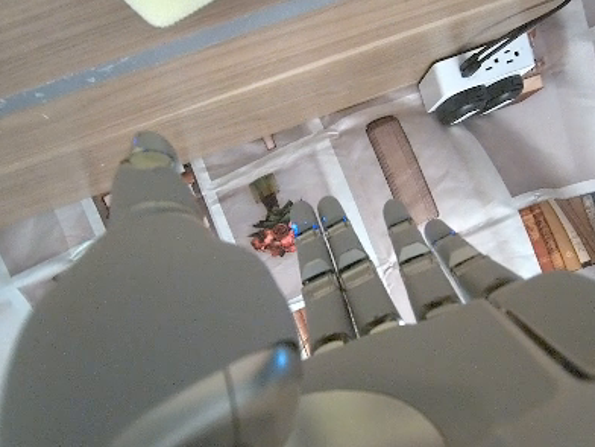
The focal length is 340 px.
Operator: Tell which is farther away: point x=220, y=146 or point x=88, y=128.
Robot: point x=220, y=146
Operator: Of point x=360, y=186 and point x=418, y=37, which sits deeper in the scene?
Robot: point x=360, y=186
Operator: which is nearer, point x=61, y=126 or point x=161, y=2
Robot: point x=161, y=2
